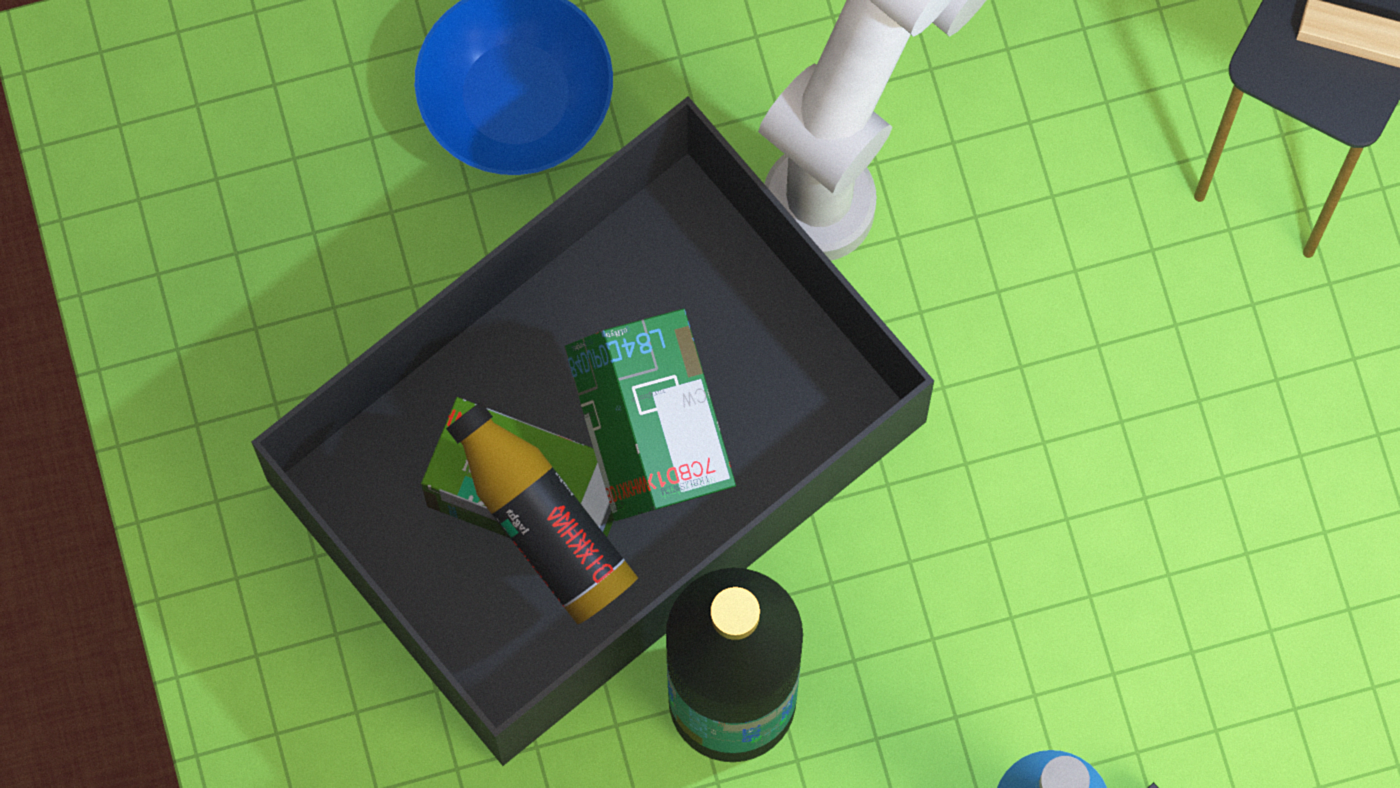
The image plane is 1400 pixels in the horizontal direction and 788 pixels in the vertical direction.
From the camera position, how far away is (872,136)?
311.4 cm

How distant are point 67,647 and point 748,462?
92.2cm

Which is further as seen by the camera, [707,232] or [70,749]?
[70,749]

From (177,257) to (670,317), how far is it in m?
0.387

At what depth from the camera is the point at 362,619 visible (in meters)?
3.260

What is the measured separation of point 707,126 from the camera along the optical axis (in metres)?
3.220

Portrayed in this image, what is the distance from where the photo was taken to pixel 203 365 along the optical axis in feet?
10.839

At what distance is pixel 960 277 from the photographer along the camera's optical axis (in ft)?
10.887

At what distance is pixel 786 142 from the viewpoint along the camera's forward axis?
10.262 feet

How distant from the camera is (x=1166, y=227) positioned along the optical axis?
3327mm

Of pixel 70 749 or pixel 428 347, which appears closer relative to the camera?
pixel 428 347

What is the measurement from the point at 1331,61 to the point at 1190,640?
453 millimetres

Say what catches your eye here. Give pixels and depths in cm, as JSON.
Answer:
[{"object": "box", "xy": [649, 414], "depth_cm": 314.1}, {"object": "bowl", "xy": [513, 83], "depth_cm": 334.9}]

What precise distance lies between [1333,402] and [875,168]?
36.1 centimetres

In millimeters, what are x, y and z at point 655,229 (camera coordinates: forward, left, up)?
(3324, 31, 116)

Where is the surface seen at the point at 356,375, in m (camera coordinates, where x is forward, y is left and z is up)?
(3.201, 0.233, 0.013)

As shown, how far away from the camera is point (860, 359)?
330.1cm
